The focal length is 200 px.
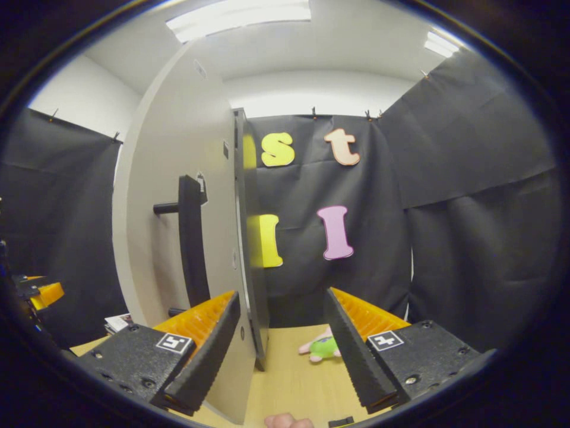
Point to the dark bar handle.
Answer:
[190,238]

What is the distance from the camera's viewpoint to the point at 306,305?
88.8cm

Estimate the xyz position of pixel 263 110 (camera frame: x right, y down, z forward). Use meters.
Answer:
(-0.130, -0.779, 1.079)

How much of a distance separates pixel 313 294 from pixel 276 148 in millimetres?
911

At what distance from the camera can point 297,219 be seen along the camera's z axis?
945 millimetres

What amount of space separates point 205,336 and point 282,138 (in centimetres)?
108.6

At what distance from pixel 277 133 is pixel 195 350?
113.4 cm

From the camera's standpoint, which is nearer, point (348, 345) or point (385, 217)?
point (348, 345)

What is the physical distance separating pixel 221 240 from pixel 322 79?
1.558 metres

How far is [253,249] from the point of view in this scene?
483 mm

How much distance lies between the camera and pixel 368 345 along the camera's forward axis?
0.067 m

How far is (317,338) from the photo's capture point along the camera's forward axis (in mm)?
584

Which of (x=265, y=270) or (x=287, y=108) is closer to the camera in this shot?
(x=265, y=270)

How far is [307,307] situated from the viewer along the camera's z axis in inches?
34.95

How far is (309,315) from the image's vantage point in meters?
0.883

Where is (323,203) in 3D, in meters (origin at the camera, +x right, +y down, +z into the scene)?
(0.198, -0.064, 0.961)

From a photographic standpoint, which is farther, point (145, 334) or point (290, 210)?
point (290, 210)

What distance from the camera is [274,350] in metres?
0.594
